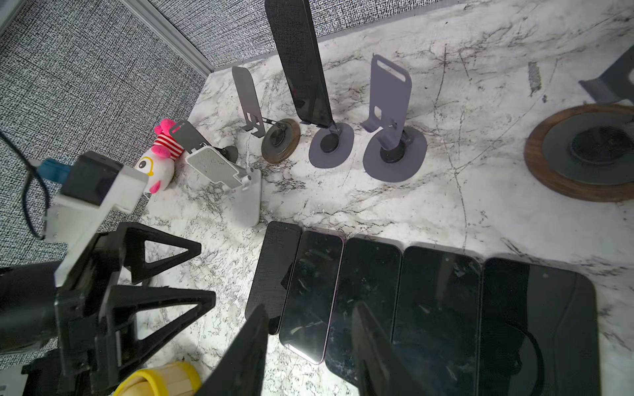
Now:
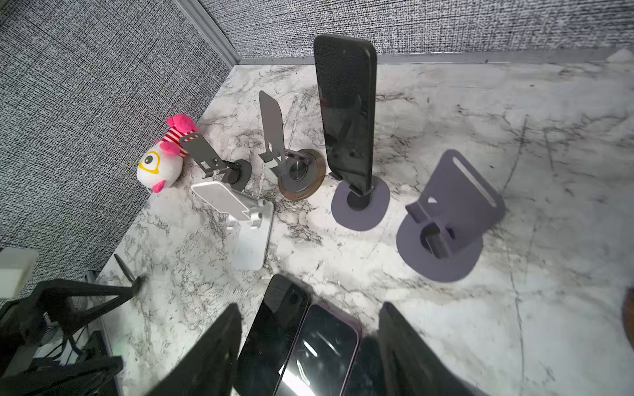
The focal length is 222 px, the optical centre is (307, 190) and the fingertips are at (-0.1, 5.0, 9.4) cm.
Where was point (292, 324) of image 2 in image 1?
[289, 254]
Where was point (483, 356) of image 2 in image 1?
[437, 221]
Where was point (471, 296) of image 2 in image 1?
[423, 183]
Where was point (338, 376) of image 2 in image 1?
[332, 275]
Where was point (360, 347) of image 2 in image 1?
[345, 247]
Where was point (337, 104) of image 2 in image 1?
[292, 52]
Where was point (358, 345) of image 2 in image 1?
[343, 246]
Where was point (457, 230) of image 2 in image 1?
[395, 122]
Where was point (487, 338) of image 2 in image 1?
[438, 207]
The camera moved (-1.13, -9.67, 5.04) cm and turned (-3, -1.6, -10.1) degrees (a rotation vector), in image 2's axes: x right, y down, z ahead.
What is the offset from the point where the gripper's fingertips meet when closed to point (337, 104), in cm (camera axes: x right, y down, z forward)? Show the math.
In image 1: (292, 52)
Lens distortion: small, but non-square pixels can throw off triangulation
Estimated depth ≈ 21.2 cm
Right of the camera ≈ 2.9 cm
Down from the camera ≈ -7.7 cm
From the fingertips = (right, down, depth) - fingertips = (2.9, -7.7, 21.2) - (-0.1, 5.0, 9.4) = (3.0, -12.7, 11.8) cm
Between the fingers? no
